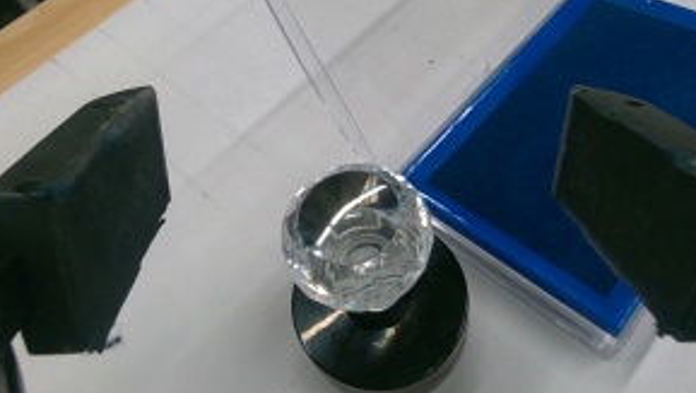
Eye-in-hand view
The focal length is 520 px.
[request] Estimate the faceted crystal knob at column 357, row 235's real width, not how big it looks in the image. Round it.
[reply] 3 cm
